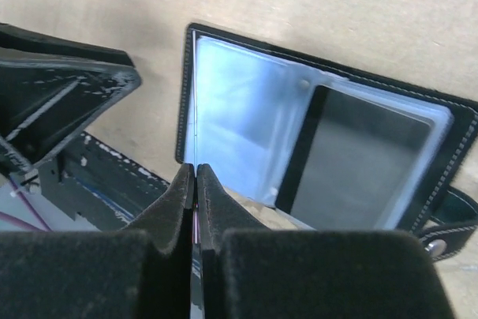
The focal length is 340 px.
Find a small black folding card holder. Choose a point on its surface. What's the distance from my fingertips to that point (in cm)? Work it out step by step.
Where the fingertips would meet: pixel (195, 170), depth ≈ 15.0 cm
Small black folding card holder: pixel (338, 143), depth ≈ 17.8 cm
Ahead = object depth - fingertip depth = 17.8 - 15.0 = 2.8 cm
Right of the fingertips ≈ 7.4 cm
Down from the fingertips ≈ -1.1 cm
Total distance = √(ahead² + right² + down²) = √(2.8² + 7.4² + (-1.1)²) = 8.0 cm
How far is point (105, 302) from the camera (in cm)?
3.0
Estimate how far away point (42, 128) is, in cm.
19.4
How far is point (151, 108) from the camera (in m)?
0.264
